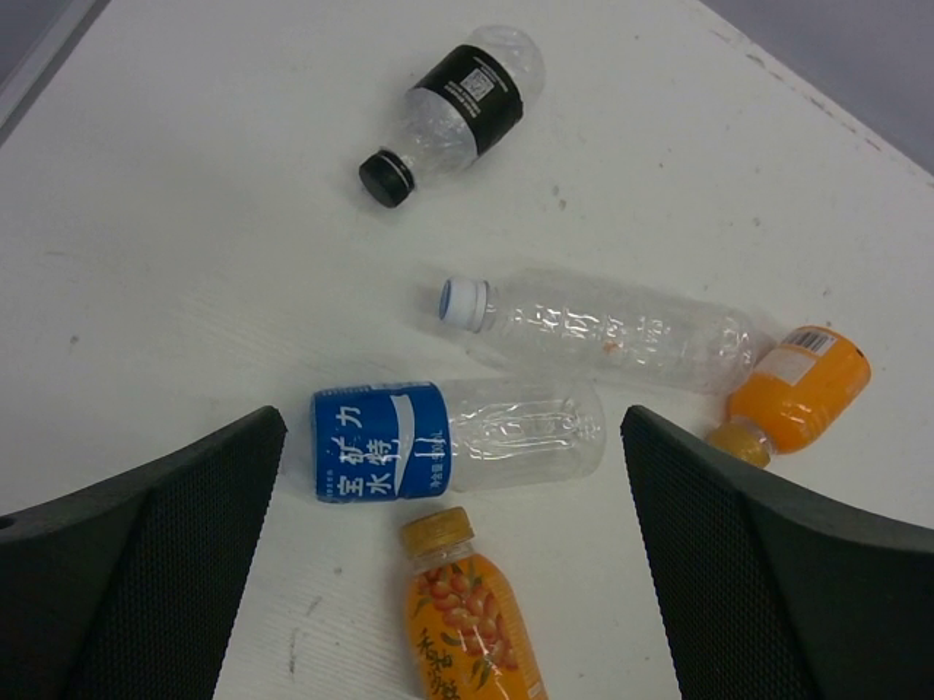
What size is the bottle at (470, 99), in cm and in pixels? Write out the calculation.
Real size ~ 14.5 cm
Opposite edges: (369, 190), (534, 43)
Size in the image = sqrt((534 - 369)**2 + (190 - 43)**2) = 221 px
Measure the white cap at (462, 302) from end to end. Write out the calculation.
Real size ~ 2.9 cm
Opposite edges: (459, 328), (466, 279)
Size in the image = sqrt((466 - 459)**2 + (328 - 279)**2) = 49 px
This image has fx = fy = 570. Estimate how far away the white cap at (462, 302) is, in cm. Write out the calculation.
Distance from the camera = focal length * real size / size in the image = 570 * 2.9 / 49 = 33.7 cm
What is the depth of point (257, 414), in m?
0.14
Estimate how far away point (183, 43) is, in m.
0.34
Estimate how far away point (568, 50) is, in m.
0.43
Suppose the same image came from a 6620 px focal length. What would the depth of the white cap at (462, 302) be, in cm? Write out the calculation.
Distance from the camera = focal length * real size / size in the image = 6620 * 2.9 / 49 = 391.8 cm
